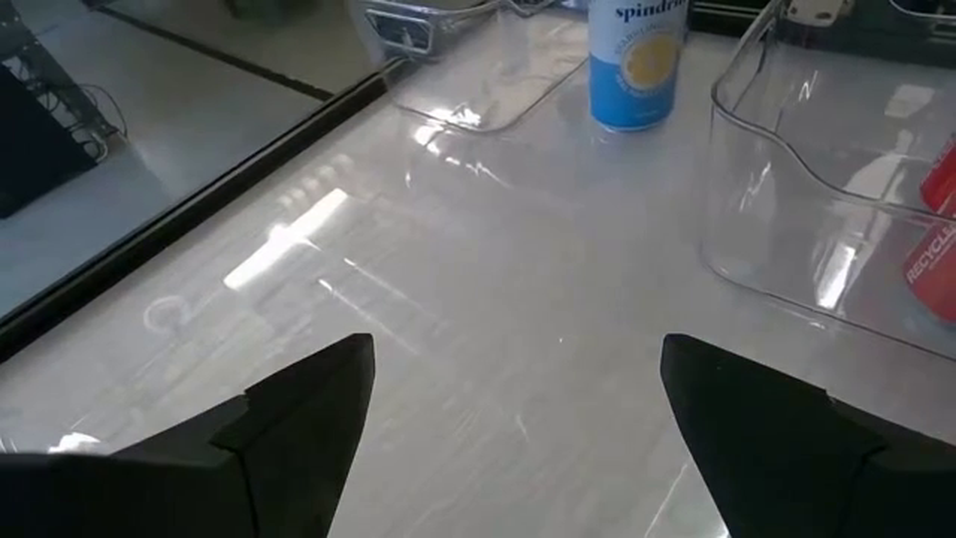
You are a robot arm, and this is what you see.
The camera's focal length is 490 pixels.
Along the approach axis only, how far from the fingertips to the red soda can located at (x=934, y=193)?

Estimated 17.5 cm.

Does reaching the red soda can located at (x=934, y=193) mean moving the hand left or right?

That's right.

